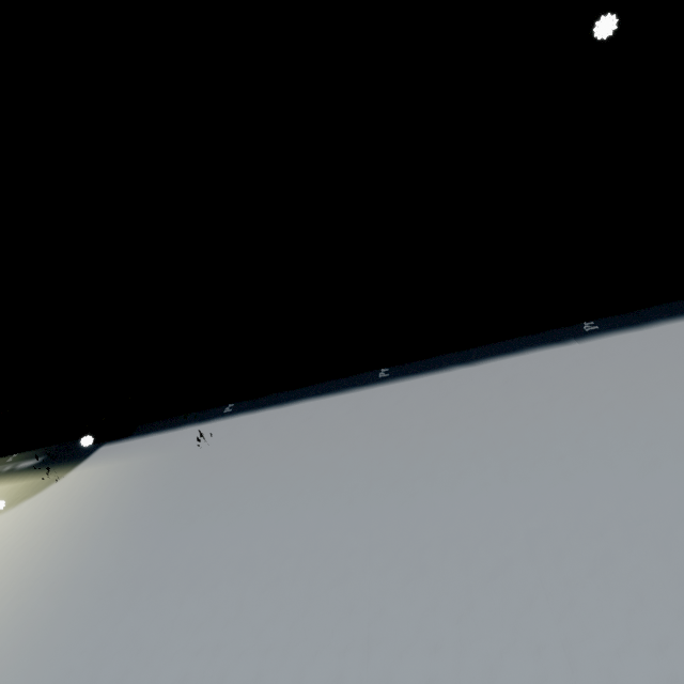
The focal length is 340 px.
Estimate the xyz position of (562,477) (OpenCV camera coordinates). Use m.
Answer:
(1.85, 1.13, 2.87)

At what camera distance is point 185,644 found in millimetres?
2859

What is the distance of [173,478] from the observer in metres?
4.58

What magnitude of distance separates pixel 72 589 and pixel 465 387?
4.91m

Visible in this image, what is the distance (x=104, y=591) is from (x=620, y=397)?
18.2ft

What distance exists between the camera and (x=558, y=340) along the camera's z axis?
4.12 m

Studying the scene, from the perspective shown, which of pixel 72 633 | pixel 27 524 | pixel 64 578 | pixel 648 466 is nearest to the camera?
pixel 648 466

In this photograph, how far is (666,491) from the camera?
2.53m

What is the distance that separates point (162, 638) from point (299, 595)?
4.25 ft

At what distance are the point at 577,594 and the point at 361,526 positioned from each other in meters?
1.63

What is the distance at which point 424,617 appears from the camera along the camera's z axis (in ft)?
8.00

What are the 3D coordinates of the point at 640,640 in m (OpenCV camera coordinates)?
(1.75, 1.75, 2.00)

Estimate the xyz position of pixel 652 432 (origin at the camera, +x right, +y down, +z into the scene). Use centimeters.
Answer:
(263, 77, 290)

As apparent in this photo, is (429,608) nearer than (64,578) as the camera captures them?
Yes

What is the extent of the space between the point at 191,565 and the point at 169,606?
1.15 ft

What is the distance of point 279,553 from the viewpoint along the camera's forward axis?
3211mm

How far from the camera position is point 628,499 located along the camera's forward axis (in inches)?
101

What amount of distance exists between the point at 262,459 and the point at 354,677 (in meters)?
2.41

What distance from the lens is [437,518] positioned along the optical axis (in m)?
2.96

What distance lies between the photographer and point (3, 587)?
13.5 feet

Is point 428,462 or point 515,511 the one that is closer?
point 515,511

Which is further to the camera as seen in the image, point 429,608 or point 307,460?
point 307,460

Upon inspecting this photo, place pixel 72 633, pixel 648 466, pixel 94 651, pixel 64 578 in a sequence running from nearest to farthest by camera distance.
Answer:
1. pixel 648 466
2. pixel 94 651
3. pixel 72 633
4. pixel 64 578
